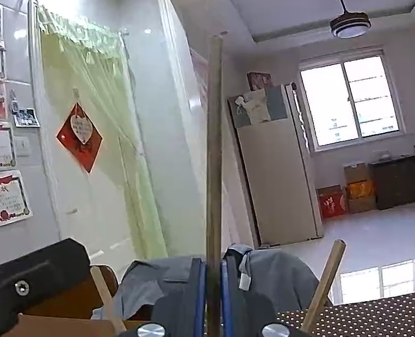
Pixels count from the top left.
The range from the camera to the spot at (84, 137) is 1.91 m.
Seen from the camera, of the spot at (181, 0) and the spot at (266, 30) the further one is the spot at (266, 30).
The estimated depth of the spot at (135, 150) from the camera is 2.25 m.
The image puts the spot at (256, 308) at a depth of 0.09 m.
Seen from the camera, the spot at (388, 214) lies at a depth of 3.65 m.
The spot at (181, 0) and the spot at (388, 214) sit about 3.29 m from each other.
